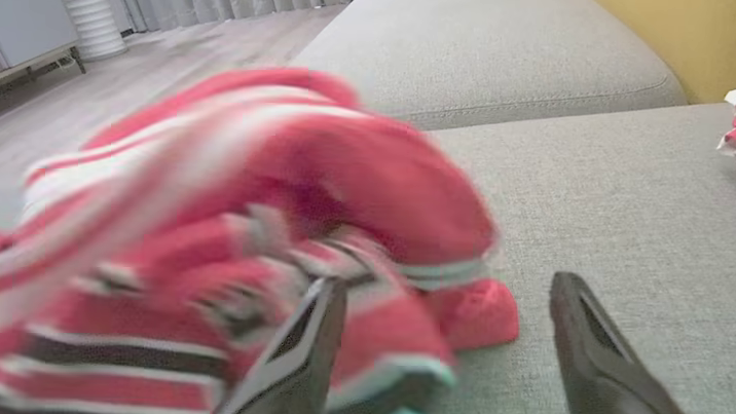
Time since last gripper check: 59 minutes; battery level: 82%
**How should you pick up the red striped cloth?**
Pinch a fold of the cloth gently between both fingers and lift slowly so it doesn't snag or slip.

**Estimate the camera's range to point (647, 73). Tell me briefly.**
Approximately 56.5cm.

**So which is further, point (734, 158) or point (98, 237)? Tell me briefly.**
Point (734, 158) lies farther out.

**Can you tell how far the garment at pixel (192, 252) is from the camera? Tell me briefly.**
Its depth is about 13.6cm.

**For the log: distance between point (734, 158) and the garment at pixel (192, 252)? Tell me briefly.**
Around 31.3cm, point to point.

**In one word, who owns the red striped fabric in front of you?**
Unknown

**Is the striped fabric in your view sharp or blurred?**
The striped fabric is blurred, as if it or the camera was moving.

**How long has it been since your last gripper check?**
59 minutes

